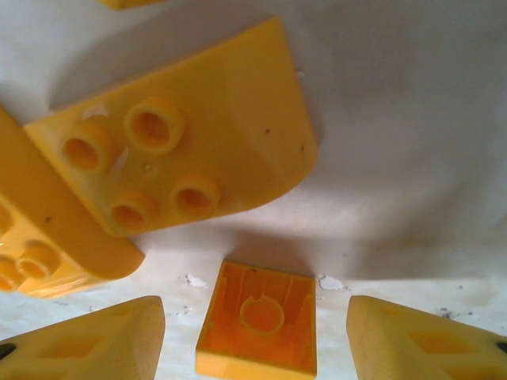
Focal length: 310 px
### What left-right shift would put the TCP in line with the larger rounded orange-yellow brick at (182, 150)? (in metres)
left by 0.014

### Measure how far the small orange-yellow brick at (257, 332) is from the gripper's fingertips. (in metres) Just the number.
0.007

